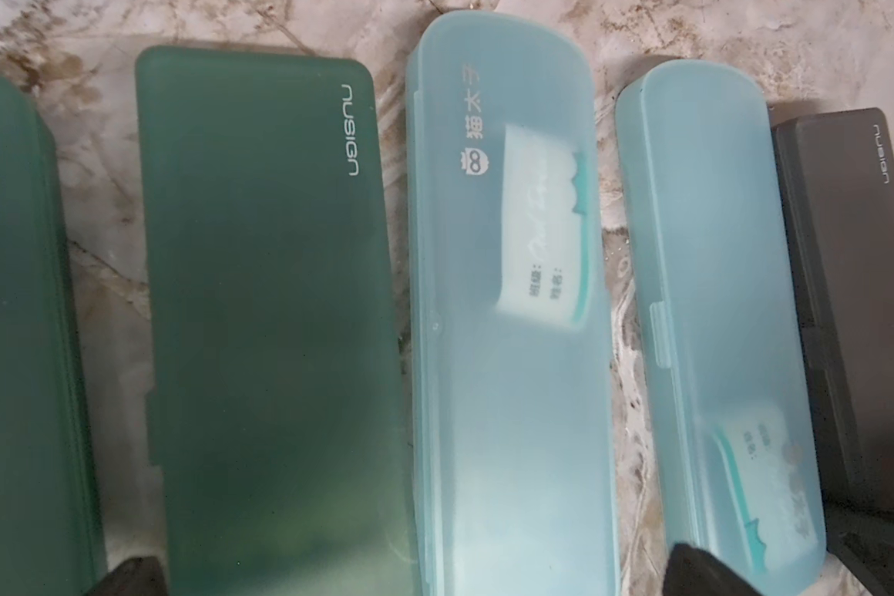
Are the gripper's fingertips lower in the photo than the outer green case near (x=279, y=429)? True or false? True
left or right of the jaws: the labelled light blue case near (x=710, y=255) Right
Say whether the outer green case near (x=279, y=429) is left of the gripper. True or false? True
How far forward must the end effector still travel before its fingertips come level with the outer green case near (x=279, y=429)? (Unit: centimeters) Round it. About 5 centimeters
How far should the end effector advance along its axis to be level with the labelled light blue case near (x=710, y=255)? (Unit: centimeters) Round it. About 14 centimeters
